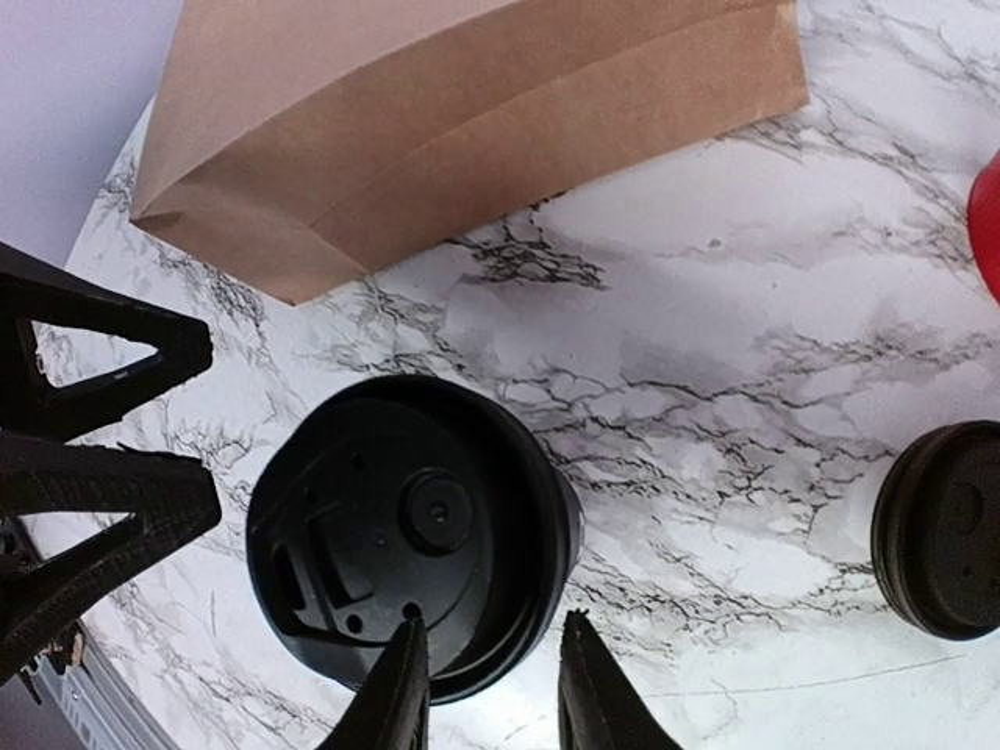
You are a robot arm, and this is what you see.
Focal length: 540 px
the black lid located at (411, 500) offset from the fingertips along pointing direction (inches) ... 1.3
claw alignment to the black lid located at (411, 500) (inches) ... left by 0.7 and up by 0.3
